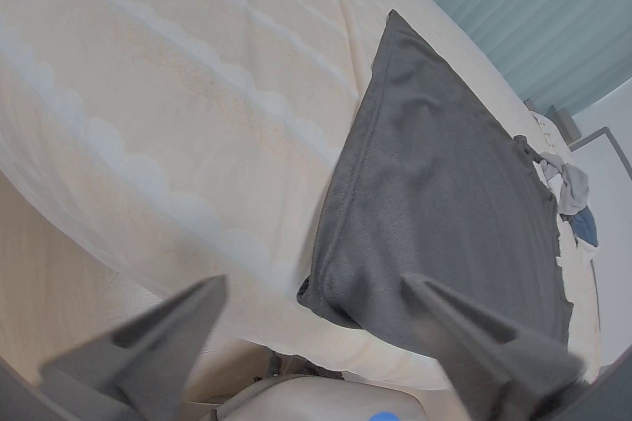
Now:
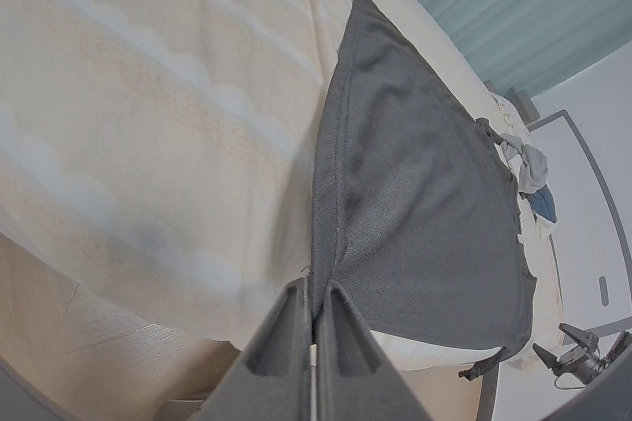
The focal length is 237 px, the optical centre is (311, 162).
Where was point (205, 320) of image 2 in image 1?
[234, 299]
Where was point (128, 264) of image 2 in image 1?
[172, 236]
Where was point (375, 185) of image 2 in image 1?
[404, 188]
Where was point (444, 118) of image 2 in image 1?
[478, 133]
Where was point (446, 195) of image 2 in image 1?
[478, 207]
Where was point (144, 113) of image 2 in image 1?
[199, 109]
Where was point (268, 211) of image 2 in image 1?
[302, 201]
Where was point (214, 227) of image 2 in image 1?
[252, 209]
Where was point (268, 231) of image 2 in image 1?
[300, 219]
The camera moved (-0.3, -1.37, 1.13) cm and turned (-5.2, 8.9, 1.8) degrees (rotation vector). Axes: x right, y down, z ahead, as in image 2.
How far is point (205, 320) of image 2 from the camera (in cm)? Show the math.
In image 1: (234, 299)
Lens distortion: too large to triangulate
Depth by eye: about 9.3 cm
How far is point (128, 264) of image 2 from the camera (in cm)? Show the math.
In image 1: (172, 236)
Lens distortion: too large to triangulate
Depth by eye: about 7.7 cm
